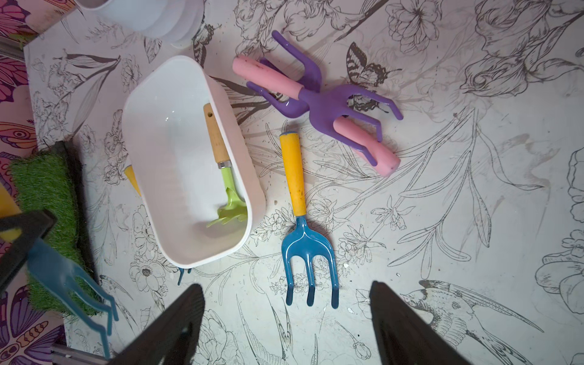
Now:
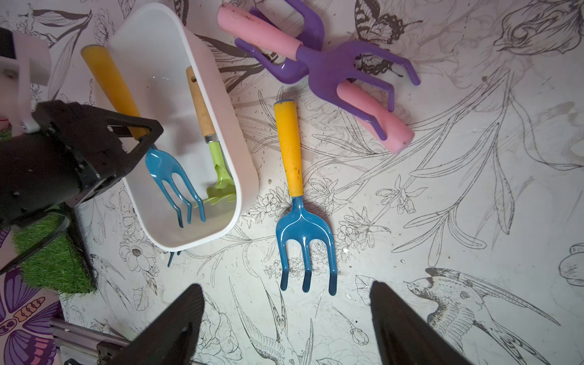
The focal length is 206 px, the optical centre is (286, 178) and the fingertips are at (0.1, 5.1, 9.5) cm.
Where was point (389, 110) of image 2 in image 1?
[377, 141]
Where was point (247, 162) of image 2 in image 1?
[256, 185]
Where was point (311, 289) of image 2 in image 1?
[315, 304]
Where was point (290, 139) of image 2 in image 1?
[294, 165]
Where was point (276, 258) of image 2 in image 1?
[282, 274]
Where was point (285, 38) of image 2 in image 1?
[289, 82]
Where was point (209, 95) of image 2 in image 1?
[225, 129]
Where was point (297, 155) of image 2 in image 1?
[300, 178]
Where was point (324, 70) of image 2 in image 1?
[322, 107]
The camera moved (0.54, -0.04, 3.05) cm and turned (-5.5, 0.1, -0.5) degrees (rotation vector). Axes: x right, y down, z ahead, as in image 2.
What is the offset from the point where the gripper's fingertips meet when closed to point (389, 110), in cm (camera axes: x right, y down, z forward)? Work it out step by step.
Same point in image 1: (377, 141)
Lens distortion: small, but non-square pixels can throw off triangulation
Depth ≈ 19.5 cm
Right of the camera ≈ 9.7 cm
Down from the camera ≈ -6.1 cm
From the fingertips = (right, down, depth) − fingertips = (9.7, -6.1, 19.5) − (0.1, 5.1, 9.5) = (9.6, -11.2, 10.0) cm
Between the fingers? no
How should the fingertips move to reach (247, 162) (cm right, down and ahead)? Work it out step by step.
Same point in image 1: (256, 185)
Lens distortion: small
Corrected for the turn = (256, 185) rotated by (5.5, -0.1, 0.5) degrees = (256, 165)
Disparity in x = 256 − 247 = 9 px, too small to triangulate
Depth ≈ 24.3 cm
Right of the camera = (x − centre x) × depth / focal length = (247 − 286) × 24.3 / 206 = -4.6 cm
Down from the camera = (y − centre y) × depth / focal length = (162 − 178) × 24.3 / 206 = -1.9 cm
From the fingertips = (right, down, depth) − fingertips = (-4.6, -1.9, 24.3) − (0.1, 5.1, 9.5) = (-4.7, -7.0, 14.8) cm
Between the fingers? no
